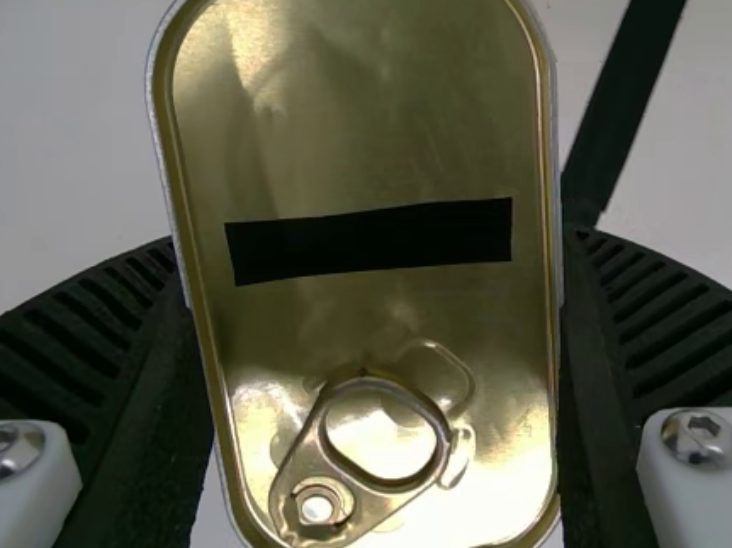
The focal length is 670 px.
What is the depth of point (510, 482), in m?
0.102
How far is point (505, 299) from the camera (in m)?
0.098
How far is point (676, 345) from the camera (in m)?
0.084
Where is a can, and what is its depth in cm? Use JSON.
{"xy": [354, 106], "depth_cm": 9.2}
